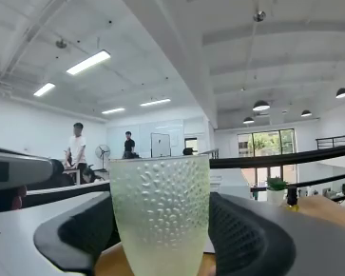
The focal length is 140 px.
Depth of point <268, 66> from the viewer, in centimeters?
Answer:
Around 426cm.
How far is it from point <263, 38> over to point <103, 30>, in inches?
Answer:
Around 173in.
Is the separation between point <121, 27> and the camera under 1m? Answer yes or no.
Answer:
No.
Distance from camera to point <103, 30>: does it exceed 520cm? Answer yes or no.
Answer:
No.
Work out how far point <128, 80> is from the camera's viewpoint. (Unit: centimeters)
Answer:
Around 536cm.
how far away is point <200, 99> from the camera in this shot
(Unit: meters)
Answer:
Around 3.61m.
